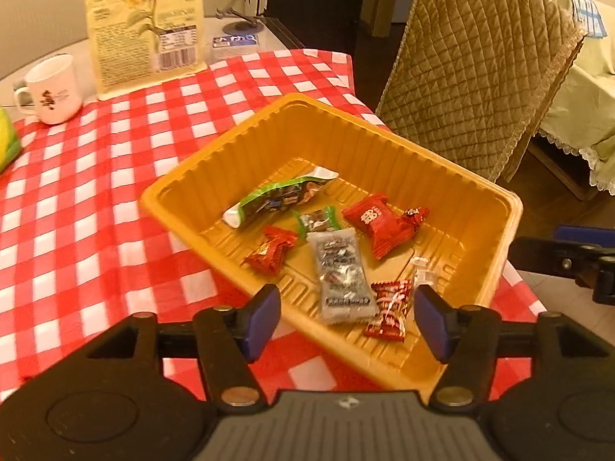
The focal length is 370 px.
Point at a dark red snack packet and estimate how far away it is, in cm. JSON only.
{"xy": [388, 325], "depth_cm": 28.0}
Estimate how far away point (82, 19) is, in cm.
83.4
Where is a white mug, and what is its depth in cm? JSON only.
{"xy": [51, 85], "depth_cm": 36.6}
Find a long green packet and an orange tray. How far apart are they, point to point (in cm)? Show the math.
Long green packet: pixel (274, 196), depth ≈ 33.5 cm
Orange tray: pixel (468, 231), depth ≈ 34.7 cm
Gap in the image plane ≈ 19.0 cm
Depth gap = 34.7 - 33.5 = 1.2 cm
Distance = √(gap in the image plane² + depth gap²) = √(19.0² + 1.2²) = 19.0 cm
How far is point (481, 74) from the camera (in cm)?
74.0
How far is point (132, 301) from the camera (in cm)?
26.5
